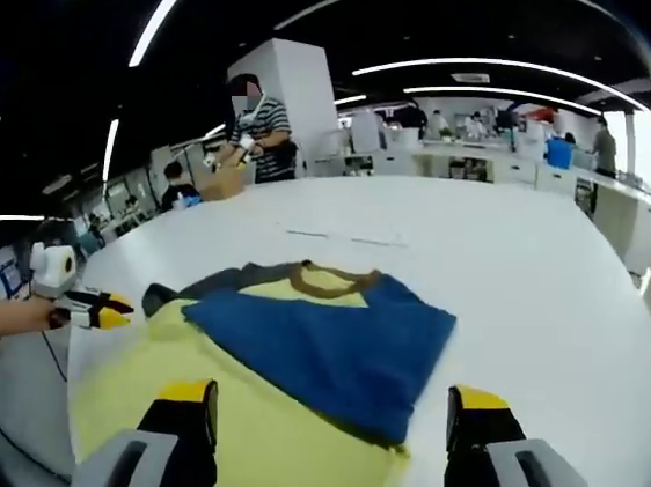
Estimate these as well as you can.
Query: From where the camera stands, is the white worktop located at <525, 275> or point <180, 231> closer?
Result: white worktop located at <525, 275>
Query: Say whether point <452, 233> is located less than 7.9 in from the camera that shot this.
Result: no
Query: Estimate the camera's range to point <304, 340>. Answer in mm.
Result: 219
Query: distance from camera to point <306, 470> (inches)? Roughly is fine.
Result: 4
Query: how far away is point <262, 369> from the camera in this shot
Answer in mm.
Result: 198
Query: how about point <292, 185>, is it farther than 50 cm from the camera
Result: yes
